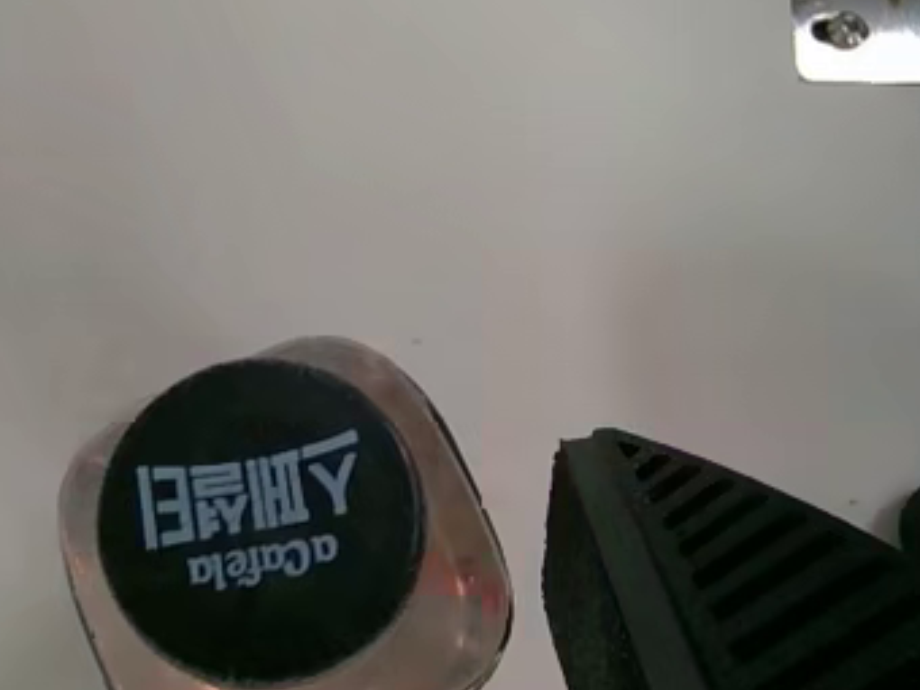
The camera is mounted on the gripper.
- If I push the bottle at pixel (282, 553) from its right side, will it move toward the centre or away from the centre of the photo?
- Away from the centre
- Before grasping, the arm should get the black cap at pixel (263, 501) into the image centre. Should the camera yaw right or left?
- Left
